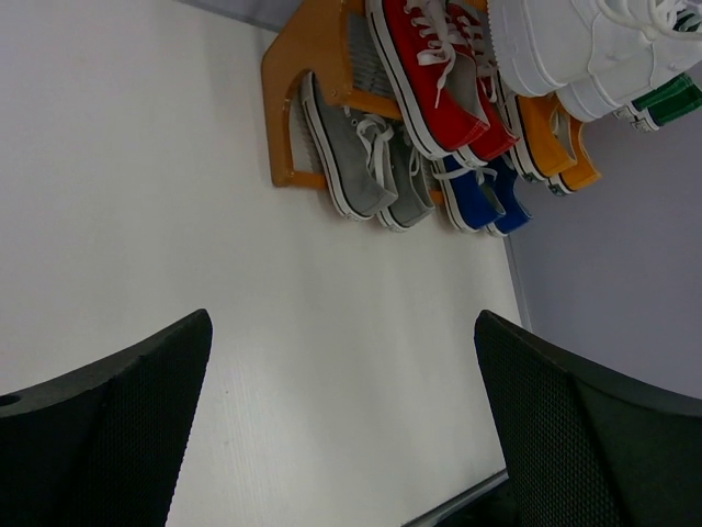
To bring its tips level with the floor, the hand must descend 350mm.
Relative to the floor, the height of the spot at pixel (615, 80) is 345mm.
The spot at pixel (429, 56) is 213mm above the floor.
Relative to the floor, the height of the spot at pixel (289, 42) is 79mm.
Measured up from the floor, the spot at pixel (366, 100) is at 159mm.
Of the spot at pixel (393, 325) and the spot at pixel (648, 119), the spot at pixel (393, 325) is lower.
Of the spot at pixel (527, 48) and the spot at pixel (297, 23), the spot at pixel (297, 23) is lower.
